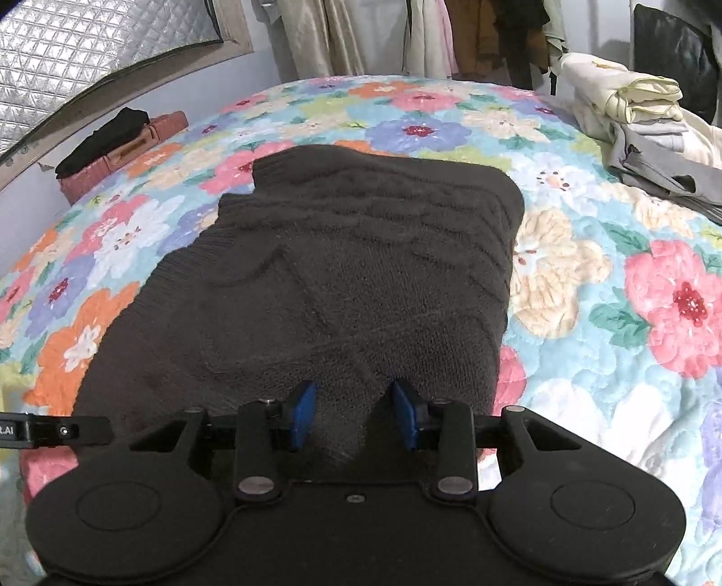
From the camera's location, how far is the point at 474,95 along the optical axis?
58.9 cm

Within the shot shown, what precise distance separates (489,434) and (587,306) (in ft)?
0.65

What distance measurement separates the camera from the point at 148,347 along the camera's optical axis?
0.581ft

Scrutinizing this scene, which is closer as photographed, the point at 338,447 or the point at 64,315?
the point at 338,447

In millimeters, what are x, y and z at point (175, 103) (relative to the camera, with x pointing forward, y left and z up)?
(1005, 710, 836)

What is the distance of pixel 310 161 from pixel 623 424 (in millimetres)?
310

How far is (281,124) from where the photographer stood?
0.60 meters

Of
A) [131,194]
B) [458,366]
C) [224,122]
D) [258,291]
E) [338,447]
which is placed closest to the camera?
[338,447]

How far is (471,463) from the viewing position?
0.204ft

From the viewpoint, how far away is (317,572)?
38mm

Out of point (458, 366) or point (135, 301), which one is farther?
point (135, 301)

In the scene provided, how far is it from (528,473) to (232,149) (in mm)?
647

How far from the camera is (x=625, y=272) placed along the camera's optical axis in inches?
8.95

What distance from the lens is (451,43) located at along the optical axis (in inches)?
32.72

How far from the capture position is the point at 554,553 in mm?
36

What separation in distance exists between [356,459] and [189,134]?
36.41 inches

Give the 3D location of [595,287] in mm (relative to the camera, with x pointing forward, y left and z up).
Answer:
(225, -200, 21)

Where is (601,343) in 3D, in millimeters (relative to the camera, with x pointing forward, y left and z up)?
(197, -180, -22)

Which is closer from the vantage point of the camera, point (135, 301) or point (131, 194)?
point (135, 301)

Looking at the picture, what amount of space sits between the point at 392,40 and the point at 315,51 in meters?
0.40

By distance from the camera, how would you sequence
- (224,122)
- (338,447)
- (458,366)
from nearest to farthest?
(338,447) < (458,366) < (224,122)

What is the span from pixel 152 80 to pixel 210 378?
4.449ft

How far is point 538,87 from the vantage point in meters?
0.83
